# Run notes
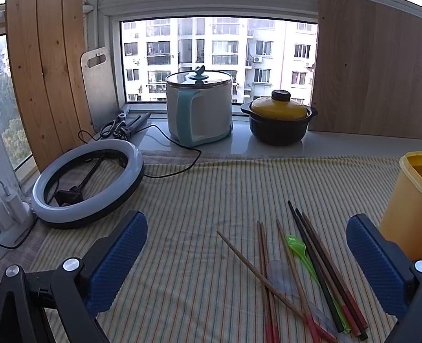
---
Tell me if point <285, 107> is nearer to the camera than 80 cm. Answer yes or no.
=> Yes.
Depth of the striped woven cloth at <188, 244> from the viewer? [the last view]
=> 34.3 cm.
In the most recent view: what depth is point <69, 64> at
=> 49.1 cm.
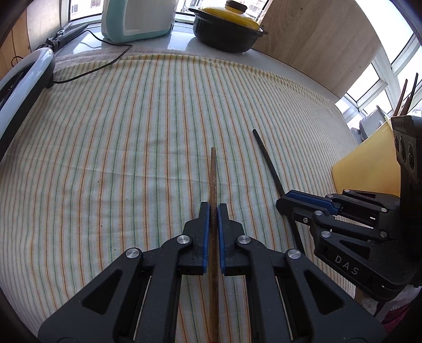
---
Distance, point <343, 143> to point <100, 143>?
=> 44.4 cm.
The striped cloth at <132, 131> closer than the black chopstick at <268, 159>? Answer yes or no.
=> Yes.
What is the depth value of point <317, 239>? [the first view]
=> 33.0 cm.
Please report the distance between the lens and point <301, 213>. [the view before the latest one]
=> 38.4 cm.
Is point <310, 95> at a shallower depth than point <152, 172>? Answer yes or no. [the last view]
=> No.
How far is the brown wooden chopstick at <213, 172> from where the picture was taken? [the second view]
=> 14.3 cm.
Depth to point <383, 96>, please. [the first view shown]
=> 56.3 cm.
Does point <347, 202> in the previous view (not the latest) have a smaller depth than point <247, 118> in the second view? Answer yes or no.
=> No.
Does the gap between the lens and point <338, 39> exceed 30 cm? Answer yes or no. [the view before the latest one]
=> Yes.
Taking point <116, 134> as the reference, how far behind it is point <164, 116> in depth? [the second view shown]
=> 2.6 cm.
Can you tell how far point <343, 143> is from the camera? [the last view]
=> 28.9 cm.
